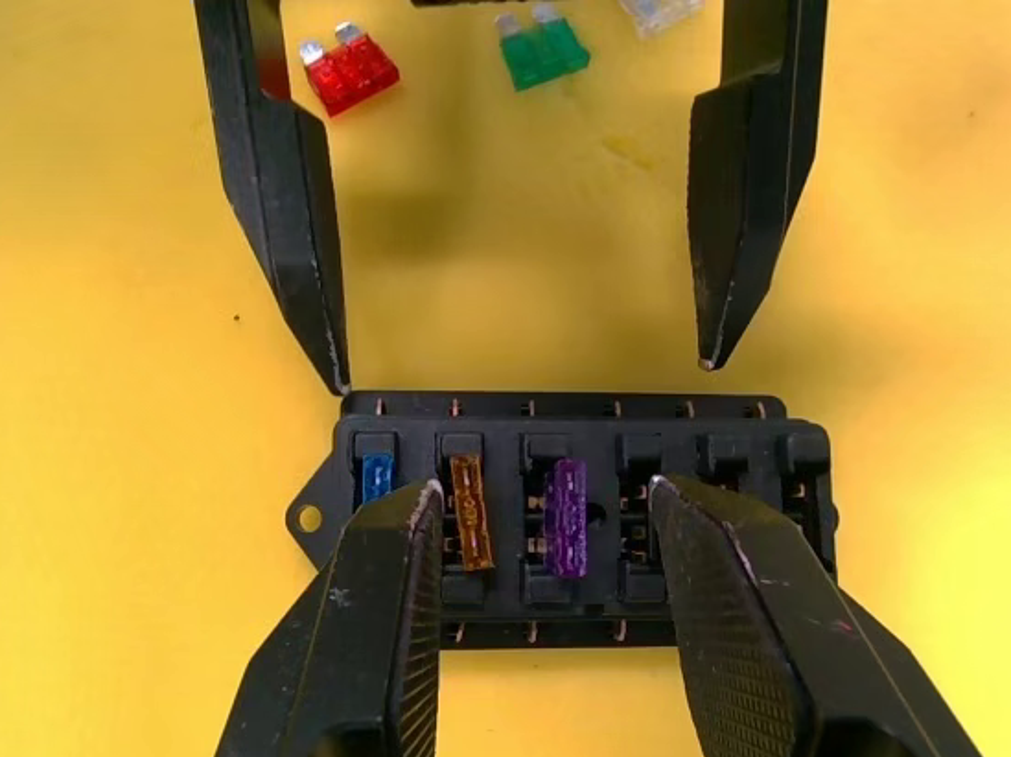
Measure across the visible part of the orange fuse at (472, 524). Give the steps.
Real size ≈ 2.0 cm
Edge pixels: (464, 456), (478, 569)
Size in pixels = √((478 - 464)² + (569 - 456)²) = 114 px
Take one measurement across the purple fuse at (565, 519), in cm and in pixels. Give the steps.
Real size ≈ 2.1 cm
Edge pixels: (565, 459), (565, 577)
Size in pixels = 577 - 459 = 118 px
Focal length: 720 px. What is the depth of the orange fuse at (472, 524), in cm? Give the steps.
Depth = focal length · real size / size in pixels = 720 · 2.0 / 114 = 12.6 cm
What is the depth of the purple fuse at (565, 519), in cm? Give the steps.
Depth = focal length · real size / size in pixels = 720 · 2.1 / 118 = 12.8 cm
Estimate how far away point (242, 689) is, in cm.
6.2
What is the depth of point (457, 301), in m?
0.161
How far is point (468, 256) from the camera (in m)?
0.163
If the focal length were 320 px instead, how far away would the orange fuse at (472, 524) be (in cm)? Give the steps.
Depth = focal length · real size / size in pixels = 320 · 2.0 / 114 = 5.6 cm
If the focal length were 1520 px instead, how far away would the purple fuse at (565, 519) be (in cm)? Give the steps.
Depth = focal length · real size / size in pixels = 1520 · 2.1 / 118 = 27.1 cm
